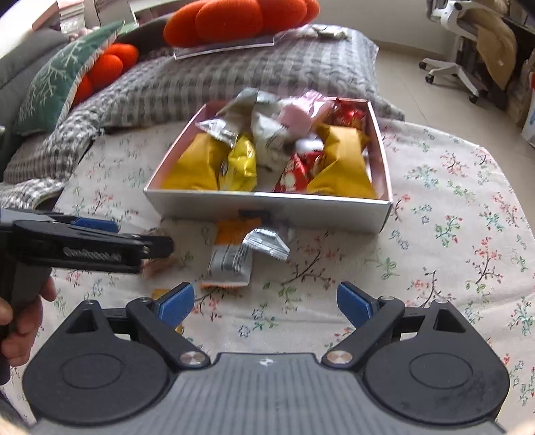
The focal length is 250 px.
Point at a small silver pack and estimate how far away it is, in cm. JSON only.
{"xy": [268, 243], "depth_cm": 20.5}
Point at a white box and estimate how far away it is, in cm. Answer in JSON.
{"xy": [268, 207], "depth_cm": 22.7}
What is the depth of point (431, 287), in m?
0.189
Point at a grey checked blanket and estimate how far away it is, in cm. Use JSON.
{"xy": [233, 77], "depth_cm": 36.3}
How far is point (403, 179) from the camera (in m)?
0.267
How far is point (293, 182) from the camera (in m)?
0.247
